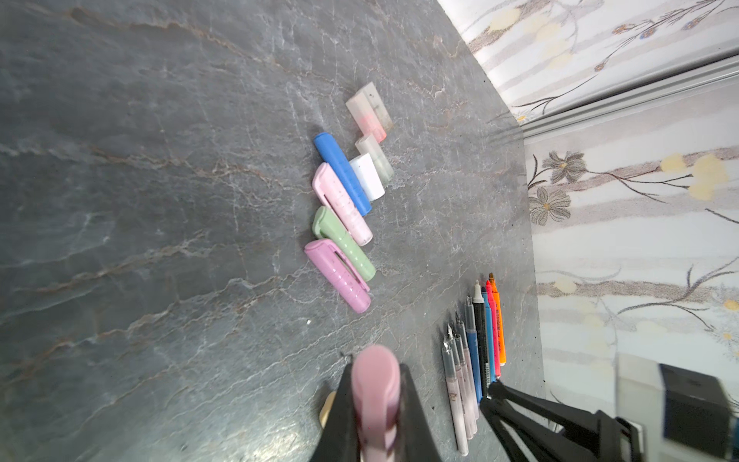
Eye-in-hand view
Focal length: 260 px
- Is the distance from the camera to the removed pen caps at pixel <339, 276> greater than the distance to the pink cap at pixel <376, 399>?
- Yes.
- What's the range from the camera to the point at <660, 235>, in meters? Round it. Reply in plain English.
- The camera sees the point at <660, 235> at a depth of 0.57 meters.
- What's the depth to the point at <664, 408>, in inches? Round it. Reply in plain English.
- The point at <664, 408> has a depth from the camera of 6 inches.
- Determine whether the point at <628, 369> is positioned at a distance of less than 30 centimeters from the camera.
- Yes.
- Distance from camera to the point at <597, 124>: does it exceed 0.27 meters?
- Yes.
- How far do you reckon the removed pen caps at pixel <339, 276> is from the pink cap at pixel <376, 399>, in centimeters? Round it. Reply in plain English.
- The real-world distance between the removed pen caps at pixel <339, 276> and the pink cap at pixel <376, 399> is approximately 9 centimeters.
